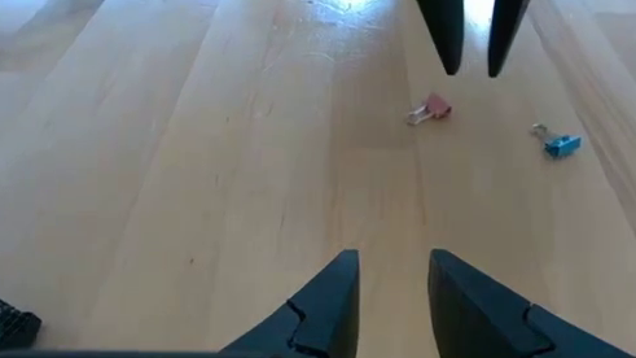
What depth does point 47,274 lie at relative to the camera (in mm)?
191

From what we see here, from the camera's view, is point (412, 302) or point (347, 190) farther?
point (347, 190)

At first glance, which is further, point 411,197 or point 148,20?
point 148,20

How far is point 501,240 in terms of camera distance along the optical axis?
0.606ft

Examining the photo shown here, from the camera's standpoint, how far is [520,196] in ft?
0.657

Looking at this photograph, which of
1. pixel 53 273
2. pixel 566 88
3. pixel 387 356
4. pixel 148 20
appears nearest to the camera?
pixel 387 356

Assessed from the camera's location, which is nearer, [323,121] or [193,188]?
[193,188]

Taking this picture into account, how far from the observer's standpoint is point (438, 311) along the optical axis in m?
0.090

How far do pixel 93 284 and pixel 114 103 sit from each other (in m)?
0.128

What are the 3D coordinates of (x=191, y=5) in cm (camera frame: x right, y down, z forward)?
(-10.0, -13.7, 34.7)

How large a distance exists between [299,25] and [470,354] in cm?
28.8

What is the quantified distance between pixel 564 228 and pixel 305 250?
0.121 metres

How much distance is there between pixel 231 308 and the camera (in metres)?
0.173

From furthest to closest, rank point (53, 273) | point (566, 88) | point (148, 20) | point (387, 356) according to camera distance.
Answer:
point (148, 20)
point (566, 88)
point (53, 273)
point (387, 356)

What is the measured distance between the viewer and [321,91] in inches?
10.42

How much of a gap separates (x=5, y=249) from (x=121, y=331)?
7.7 cm

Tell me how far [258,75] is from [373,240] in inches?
5.69

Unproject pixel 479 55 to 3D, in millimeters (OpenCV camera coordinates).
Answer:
(110, -84, 280)

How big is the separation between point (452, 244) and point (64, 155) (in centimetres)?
21.2

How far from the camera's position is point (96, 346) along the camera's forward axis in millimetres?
167

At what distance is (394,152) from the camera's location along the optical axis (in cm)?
22.6

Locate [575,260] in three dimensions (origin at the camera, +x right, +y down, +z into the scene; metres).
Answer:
(0.114, 0.036, 0.175)

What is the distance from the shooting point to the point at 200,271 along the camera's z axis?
0.186m
